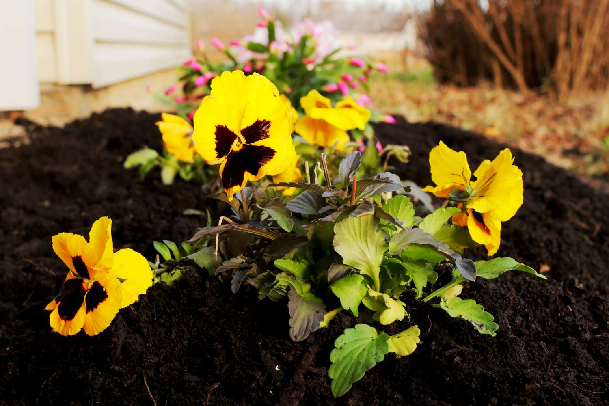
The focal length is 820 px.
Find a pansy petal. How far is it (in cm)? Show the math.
Pixel: (493, 182)
Opposite edges: (476, 210), (511, 152)
Span in pixels = √((511 - 476)² + (210 - 152)²) = 68 px
Physical span ≈ 3.9 cm
Depth = focal length × physical span / span in pixels = 820 × 3.9 / 68 = 47.0 cm
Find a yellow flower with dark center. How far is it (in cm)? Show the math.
Pixel: (243, 129)
Opposite edges: (235, 70), (251, 180)
Span in pixels = √((251 - 235)² + (180 - 70)²) = 111 px
Physical span ≈ 6.1 cm
Depth = focal length × physical span / span in pixels = 820 × 6.1 / 111 = 45.1 cm
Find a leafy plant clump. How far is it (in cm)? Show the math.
Pixel: (350, 260)
Opposite edges: (199, 229), (543, 277)
Span in pixels = √((543 - 199)² + (277 - 229)²) = 347 px
Physical span ≈ 19.8 cm
Depth = focal length × physical span / span in pixels = 820 × 19.8 / 347 = 46.8 cm
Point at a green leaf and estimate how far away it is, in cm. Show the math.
Pixel: (361, 245)
Opposite edges: (347, 217), (379, 288)
Span in pixels = √((379 - 347)² + (288 - 217)²) = 78 px
Physical span ≈ 4.4 cm
Depth = focal length × physical span / span in pixels = 820 × 4.4 / 78 = 46.3 cm
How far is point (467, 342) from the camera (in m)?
0.473
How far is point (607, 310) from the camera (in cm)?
53.6
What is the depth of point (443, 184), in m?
0.495
